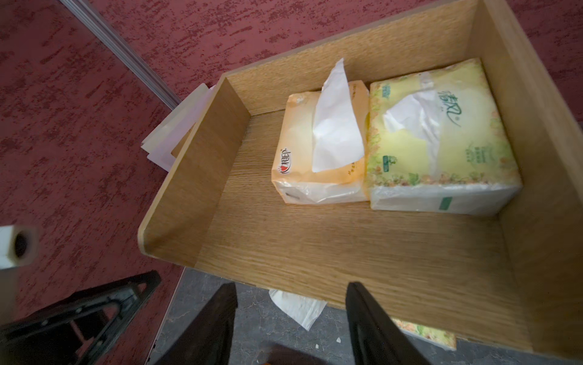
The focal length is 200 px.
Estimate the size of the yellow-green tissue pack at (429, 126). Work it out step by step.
True span ≈ 12.3 cm
Endpoints: (417, 73), (450, 212)
Span in the image = √((450 - 417)² + (212 - 73)²) = 143 px
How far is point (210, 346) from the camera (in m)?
0.069
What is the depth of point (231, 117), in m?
0.328
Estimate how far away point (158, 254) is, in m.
0.220
